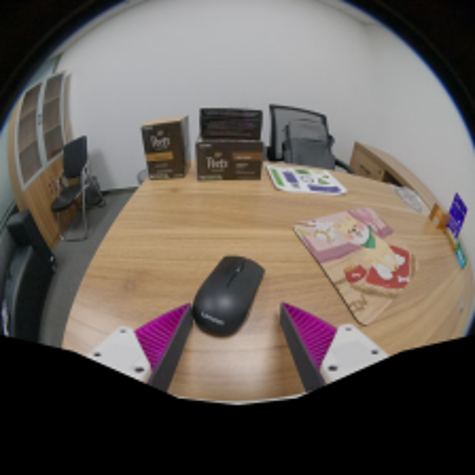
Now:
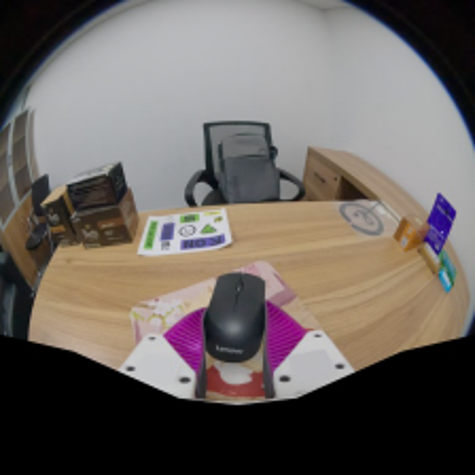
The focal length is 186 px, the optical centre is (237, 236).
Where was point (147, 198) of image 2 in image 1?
hidden
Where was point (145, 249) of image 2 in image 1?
[279, 185]
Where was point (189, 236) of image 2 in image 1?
[311, 183]
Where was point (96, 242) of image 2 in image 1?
[218, 174]
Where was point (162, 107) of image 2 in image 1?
[222, 84]
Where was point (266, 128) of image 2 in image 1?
[323, 119]
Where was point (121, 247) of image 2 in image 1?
[250, 182]
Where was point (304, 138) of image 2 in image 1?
[348, 134]
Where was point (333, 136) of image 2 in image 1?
[372, 136]
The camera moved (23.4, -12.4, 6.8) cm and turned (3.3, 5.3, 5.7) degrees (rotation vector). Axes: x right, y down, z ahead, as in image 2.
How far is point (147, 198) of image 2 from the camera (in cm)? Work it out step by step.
In image 1: hidden, so can't triangulate
Estimated depth ≈ 154.6 cm
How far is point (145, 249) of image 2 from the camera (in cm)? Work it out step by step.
In image 1: (279, 185)
Lens distortion: too large to triangulate
Estimated depth ≈ 34.7 cm
